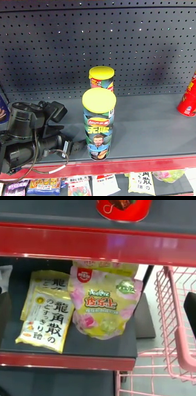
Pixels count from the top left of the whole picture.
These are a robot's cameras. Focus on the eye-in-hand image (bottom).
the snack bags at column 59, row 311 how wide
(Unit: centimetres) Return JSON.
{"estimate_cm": 11.5}
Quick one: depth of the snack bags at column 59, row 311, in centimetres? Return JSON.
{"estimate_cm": 64.8}
